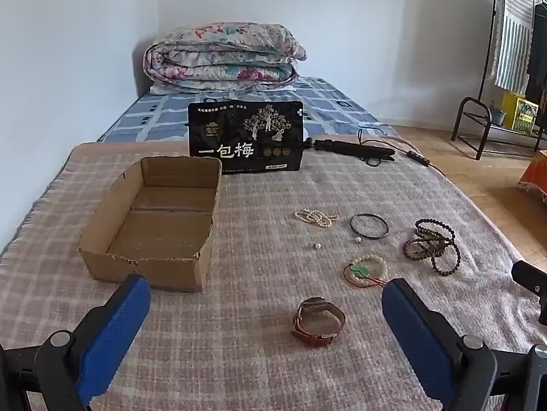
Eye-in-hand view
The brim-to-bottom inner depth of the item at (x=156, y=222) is 5.9 centimeters.
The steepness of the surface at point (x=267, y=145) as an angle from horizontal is 73 degrees.
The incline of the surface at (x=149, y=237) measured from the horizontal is 1 degree.
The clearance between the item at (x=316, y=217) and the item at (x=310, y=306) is 17.2 centimeters.
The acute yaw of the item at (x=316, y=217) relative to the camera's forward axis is 74 degrees.
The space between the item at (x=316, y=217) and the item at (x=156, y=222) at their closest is 13.3 centimeters.
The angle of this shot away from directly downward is 54 degrees.
